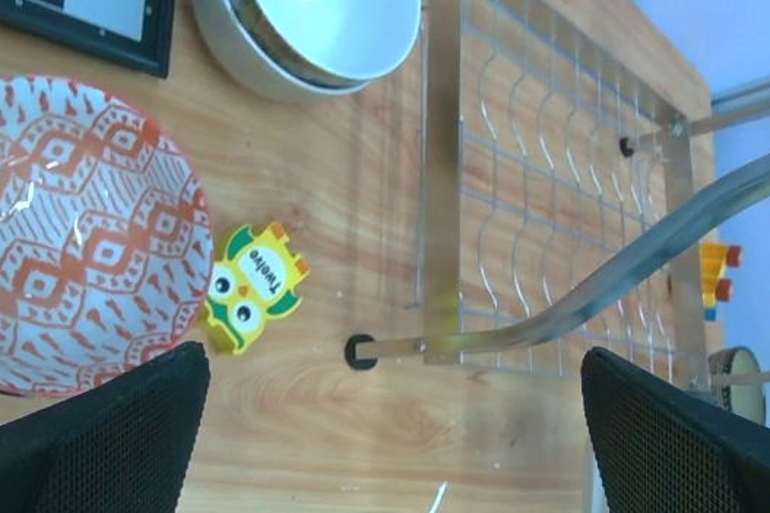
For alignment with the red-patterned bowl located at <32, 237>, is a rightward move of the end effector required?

No

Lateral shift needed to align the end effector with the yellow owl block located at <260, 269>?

74 mm to the left

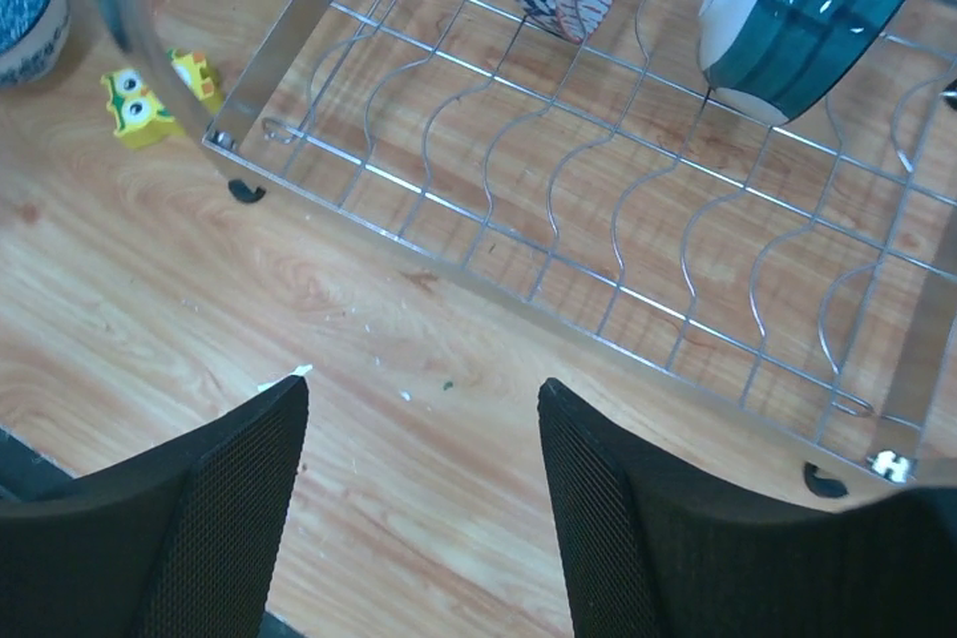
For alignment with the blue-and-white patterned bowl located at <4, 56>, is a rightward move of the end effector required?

No

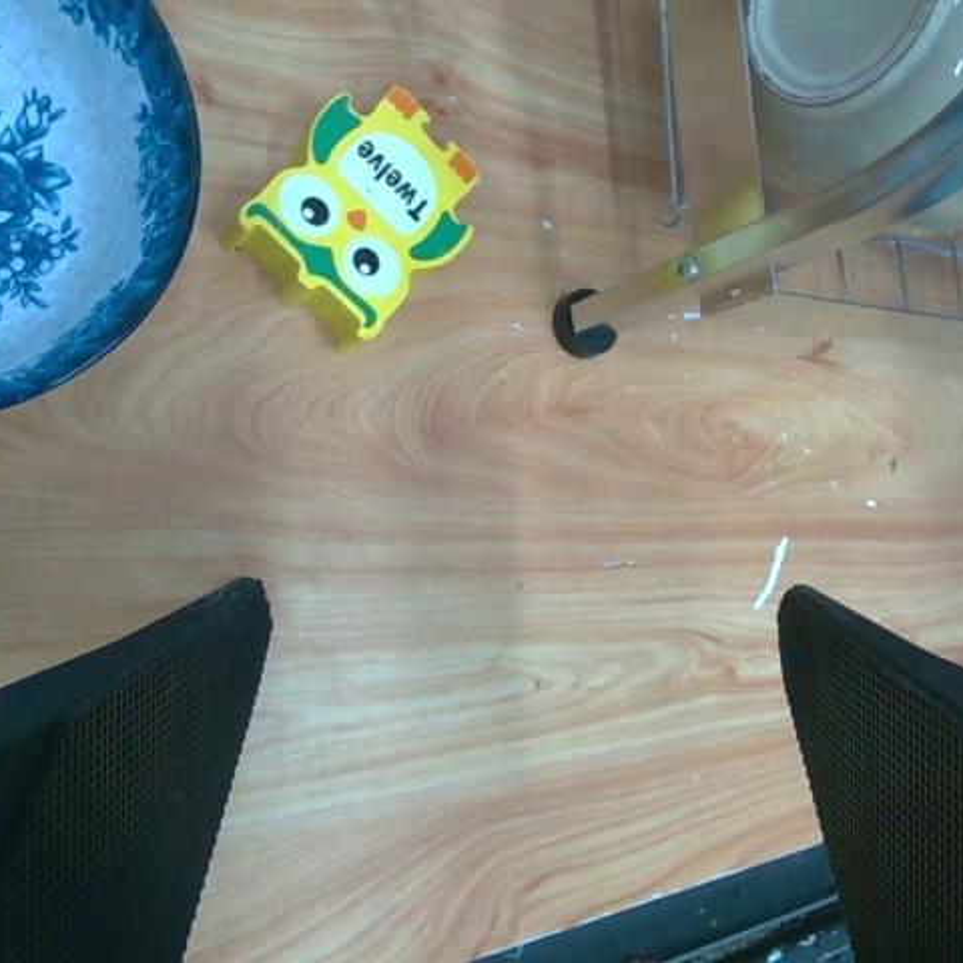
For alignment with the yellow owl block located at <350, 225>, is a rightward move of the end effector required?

No

